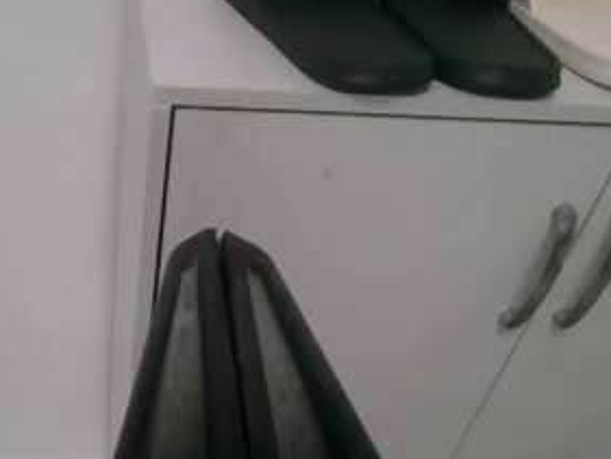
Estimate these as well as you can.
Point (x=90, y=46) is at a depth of 50.9 centimeters.
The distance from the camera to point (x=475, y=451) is 51.1 centimeters.
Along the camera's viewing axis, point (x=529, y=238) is 40.1 centimeters out.
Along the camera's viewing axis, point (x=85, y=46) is 50.8 centimeters out.
